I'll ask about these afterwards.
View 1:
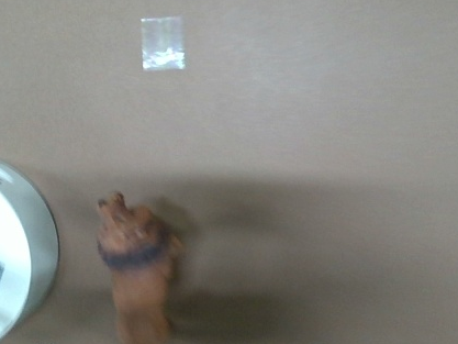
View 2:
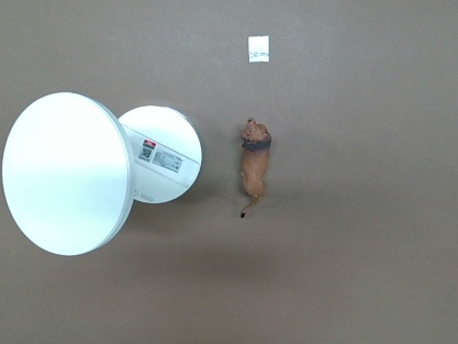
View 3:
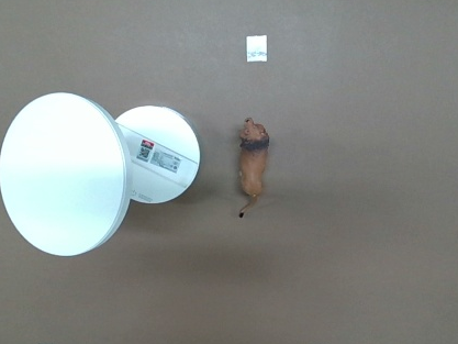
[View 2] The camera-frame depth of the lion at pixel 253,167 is fifty centimetres.
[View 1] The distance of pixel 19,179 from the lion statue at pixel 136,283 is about eleven centimetres.
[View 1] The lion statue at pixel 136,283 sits twenty-two centimetres from the camera.
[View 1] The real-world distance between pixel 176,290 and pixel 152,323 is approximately four centimetres.
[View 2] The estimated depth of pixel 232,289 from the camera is fifty-seven centimetres.
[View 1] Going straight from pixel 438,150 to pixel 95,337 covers twenty-five centimetres.
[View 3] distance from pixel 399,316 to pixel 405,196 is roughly seventeen centimetres
